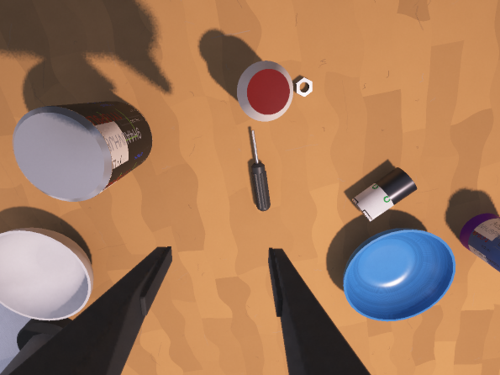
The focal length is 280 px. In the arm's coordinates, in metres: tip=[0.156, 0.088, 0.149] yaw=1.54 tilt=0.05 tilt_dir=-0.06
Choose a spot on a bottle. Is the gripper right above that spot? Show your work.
Bottle: pixel (265, 91)
Where the gripper would land: (235, 156)
Error right in the picture ≈ 0.024 m
Error up in the picture ≈ 0.072 m
Picture right, in the arm's axes = (cos(yaw), sin(yaw)) = (cos(1.54), sin(1.54)) = (0.031, 1.000)
Picture up, in the arm's axes = (-sin(yaw), cos(yaw)) = (-1.000, 0.031)
Move = error right * picture right + error up * picture up = 0.024 * (0.031, 1.000) + 0.072 * (-1.000, 0.031) = (-0.071, 0.026) m
New position = tip + move = (0.156, 0.088) + (-0.071, 0.026) = (0.085, 0.114) m
Length of the move = sqrt((-0.071)^2 + 0.026^2) = 0.076 m
Lined up (within 0.02 m)? 0.076 >= 0.02, so no
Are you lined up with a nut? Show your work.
Nut: pixel (308, 89)
Where the gripper would land: (235, 156)
Error right in the picture ≈ 0.076 m
Error up in the picture ≈ 0.074 m
Picture right, in the arm's axes = (cos(yaw), sin(yaw)) = (cos(1.54), sin(1.54)) = (0.031, 1.000)
Picture up, in the arm's axes = (-sin(yaw), cos(yaw)) = (-1.000, 0.031)
Move = error right * picture right + error up * picture up = 0.076 * (0.031, 1.000) + 0.074 * (-1.000, 0.031) = (-0.072, 0.078) m
New position = tip + move = (0.156, 0.088) + (-0.072, 0.078) = (0.084, 0.166) m
Length of the move = sqrt((-0.072)^2 + 0.078^2) = 0.106 m
Lined up (within 0.02 m)? 0.106 >= 0.02, so no
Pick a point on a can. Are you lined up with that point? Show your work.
Can: pixel (80, 147)
Where the gripper would land: (235, 156)
Error right in the picture ≈ -0.112 m
Error up in the picture ≈ 0.029 m
Picture right, in the arm's axes = (cos(yaw), sin(yaw)) = (cos(1.54), sin(1.54)) = (0.031, 1.000)
Picture up, in the arm's axes = (-sin(yaw), cos(yaw)) = (-1.000, 0.031)
Move = error right * picture right + error up * picture up = -0.112 * (0.031, 1.000) + 0.029 * (-1.000, 0.031) = (-0.032, -0.111) m
New position = tip + move = (0.156, 0.088) + (-0.032, -0.111) = (0.124, -0.023) m
Length of the move = sqrt((-0.032)^2 + (-0.111)^2) = 0.116 m
Lined up (within 0.02 m)? 0.116 >= 0.02, so no
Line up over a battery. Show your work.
Battery: pixel (385, 193)
Where the gripper would land: (235, 156)
Error right in the picture ≈ 0.167 m
Error up in the picture ≈ -0.030 m
Picture right, in the arm's axes = (cos(yaw), sin(yaw)) = (cos(1.54), sin(1.54)) = (0.031, 1.000)
Picture up, in the arm's axes = (-sin(yaw), cos(yaw)) = (-1.000, 0.031)
Move = error right * picture right + error up * picture up = 0.167 * (0.031, 1.000) + (-0.030) * (-1.000, 0.031) = (0.035, 0.166) m
New position = tip + move = (0.156, 0.088) + (0.035, 0.166) = (0.191, 0.254) m
Length of the move = sqrt(0.035^2 + 0.166^2) = 0.170 m
Lined up before moving (within 0.02 m)? 0.170 >= 0.02, so no
